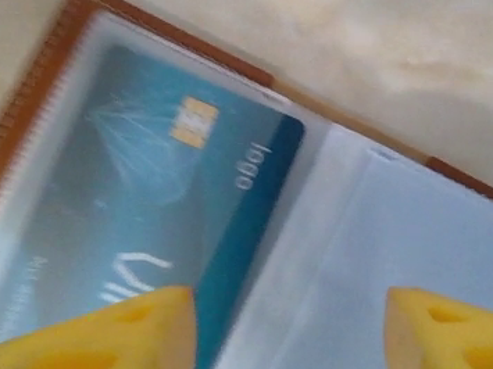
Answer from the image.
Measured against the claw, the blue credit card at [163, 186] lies left.
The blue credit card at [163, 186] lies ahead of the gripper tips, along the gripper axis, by 0.043 metres.
